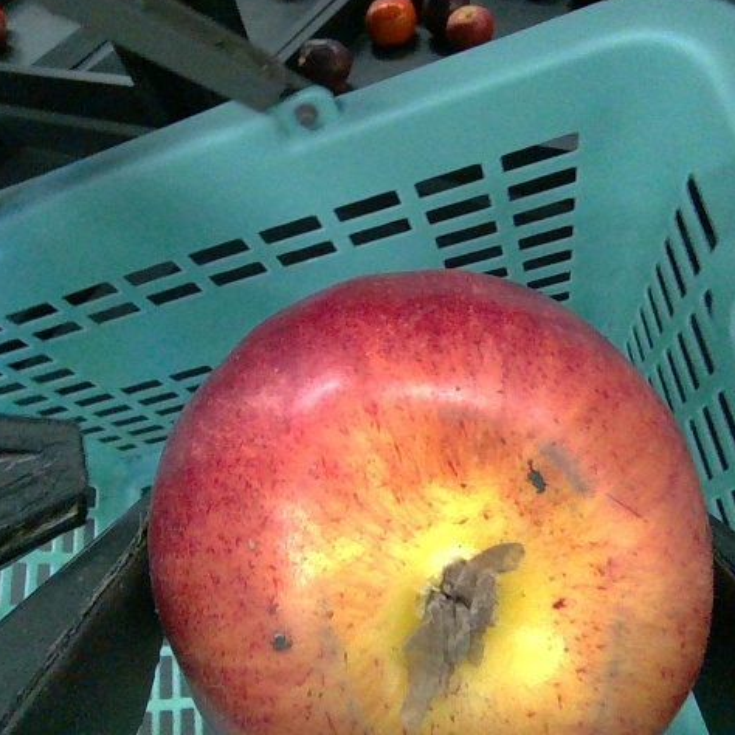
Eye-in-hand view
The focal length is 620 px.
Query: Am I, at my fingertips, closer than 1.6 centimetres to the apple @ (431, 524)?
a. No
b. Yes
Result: a
